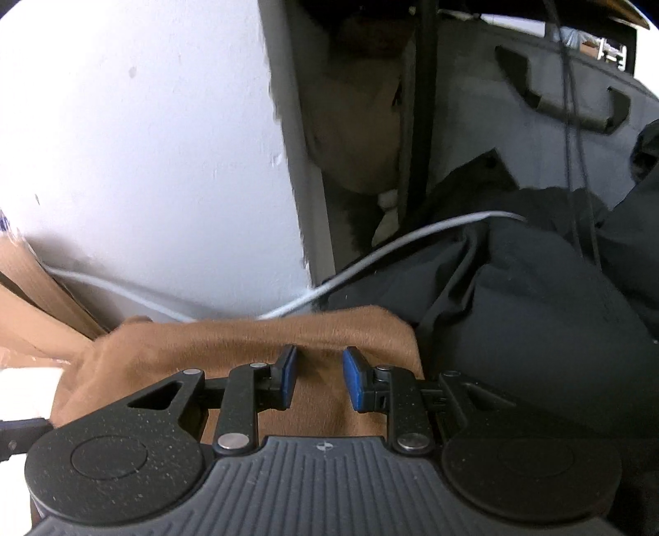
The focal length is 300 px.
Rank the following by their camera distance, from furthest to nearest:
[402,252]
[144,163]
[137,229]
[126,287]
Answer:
[402,252], [126,287], [137,229], [144,163]

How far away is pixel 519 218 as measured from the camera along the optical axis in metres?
0.252

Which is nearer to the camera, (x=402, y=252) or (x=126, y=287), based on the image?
(x=126, y=287)

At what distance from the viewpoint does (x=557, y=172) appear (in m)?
0.267

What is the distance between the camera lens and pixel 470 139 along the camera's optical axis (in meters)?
0.293

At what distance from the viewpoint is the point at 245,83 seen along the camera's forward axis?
0.413 feet

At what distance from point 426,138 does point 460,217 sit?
0.083 meters

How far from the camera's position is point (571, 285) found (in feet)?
0.531

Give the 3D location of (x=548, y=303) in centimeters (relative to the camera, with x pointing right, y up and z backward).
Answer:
(14.5, -1.7, -16.0)

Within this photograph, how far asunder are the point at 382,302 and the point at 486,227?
0.119m

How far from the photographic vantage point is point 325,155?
16.56 inches

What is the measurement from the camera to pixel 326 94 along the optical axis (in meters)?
0.388

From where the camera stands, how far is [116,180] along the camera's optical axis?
15.3cm

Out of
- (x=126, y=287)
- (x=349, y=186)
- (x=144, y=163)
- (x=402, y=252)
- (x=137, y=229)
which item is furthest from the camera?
(x=349, y=186)

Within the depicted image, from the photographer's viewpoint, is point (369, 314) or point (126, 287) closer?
point (369, 314)

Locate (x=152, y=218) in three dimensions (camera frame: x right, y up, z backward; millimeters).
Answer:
(-114, 39, -176)

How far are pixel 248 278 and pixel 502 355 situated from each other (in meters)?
0.182

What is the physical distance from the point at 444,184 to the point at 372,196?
5.53 inches

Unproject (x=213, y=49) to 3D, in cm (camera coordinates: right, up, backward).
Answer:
(-5.4, 11.0, -11.0)

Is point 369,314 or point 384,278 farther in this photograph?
point 384,278

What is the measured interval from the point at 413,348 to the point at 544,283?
0.363 feet

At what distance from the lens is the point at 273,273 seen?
221 mm

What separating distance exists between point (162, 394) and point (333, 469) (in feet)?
0.179
